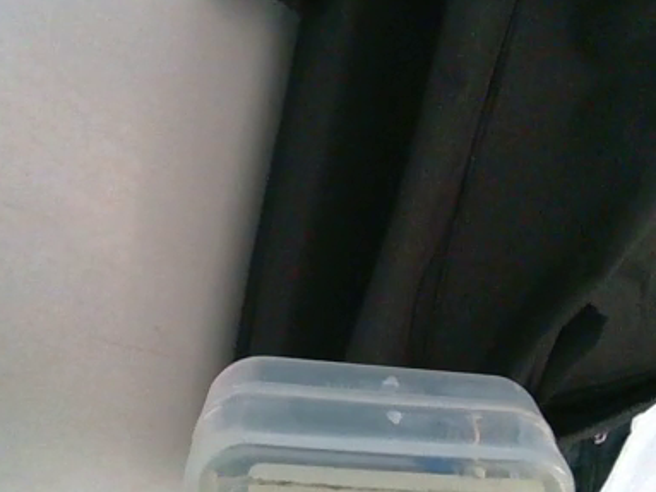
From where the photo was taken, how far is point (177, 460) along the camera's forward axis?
0.657 feet

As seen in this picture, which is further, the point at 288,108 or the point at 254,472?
the point at 288,108

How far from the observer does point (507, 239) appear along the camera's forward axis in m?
0.185

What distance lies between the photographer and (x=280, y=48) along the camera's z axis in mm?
191

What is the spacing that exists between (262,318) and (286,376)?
0.384ft

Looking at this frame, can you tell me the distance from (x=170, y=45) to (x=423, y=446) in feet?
0.418

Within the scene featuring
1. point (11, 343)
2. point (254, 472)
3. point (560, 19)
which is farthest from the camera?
point (560, 19)

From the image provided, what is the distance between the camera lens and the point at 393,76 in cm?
17.4

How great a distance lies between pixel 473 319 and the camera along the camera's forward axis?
7.41 inches

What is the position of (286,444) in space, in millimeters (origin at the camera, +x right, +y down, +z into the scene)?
(-4, 19, 63)

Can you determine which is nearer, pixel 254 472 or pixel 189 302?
pixel 254 472

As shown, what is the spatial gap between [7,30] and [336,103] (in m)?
0.074

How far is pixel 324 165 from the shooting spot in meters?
0.177

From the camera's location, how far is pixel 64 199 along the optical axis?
15.1 cm

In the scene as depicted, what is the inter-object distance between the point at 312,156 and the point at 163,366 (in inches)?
2.79

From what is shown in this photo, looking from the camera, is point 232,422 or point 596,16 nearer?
point 232,422

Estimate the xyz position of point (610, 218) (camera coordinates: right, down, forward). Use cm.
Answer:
(7.8, -0.7, 18.3)

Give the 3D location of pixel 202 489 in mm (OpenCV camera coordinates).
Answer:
(-12, 24, 64)

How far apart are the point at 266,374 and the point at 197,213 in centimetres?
11.5

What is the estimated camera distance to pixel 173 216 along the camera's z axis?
0.177 m

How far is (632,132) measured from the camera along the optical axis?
7.30 inches

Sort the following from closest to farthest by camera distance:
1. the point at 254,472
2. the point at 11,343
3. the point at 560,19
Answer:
the point at 254,472, the point at 11,343, the point at 560,19

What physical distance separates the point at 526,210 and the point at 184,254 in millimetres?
94
